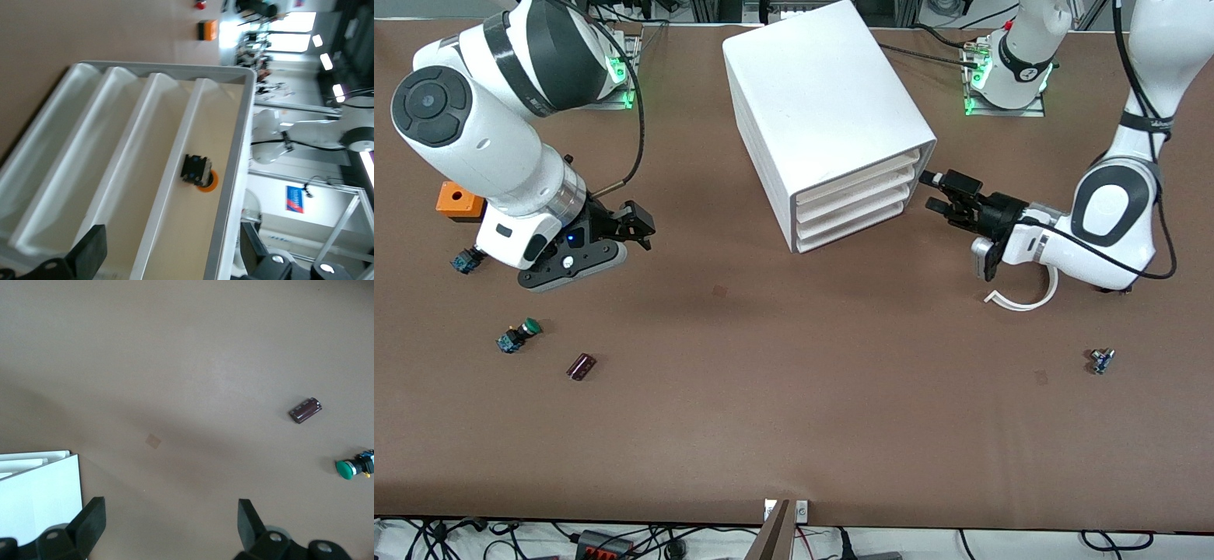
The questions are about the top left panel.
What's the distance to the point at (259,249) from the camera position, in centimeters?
The camera sees the point at (259,249) at a depth of 11.5 centimeters.
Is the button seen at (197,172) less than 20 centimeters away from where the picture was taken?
No
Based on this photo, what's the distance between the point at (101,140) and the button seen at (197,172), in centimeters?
The segment joining the point at (101,140) and the button seen at (197,172) has a length of 14.8 centimeters.
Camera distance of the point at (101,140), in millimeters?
The camera sees the point at (101,140) at a depth of 323 millimeters.
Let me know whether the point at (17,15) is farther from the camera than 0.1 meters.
Yes
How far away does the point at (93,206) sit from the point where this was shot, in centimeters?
The point at (93,206) is at a depth of 23.9 centimeters.
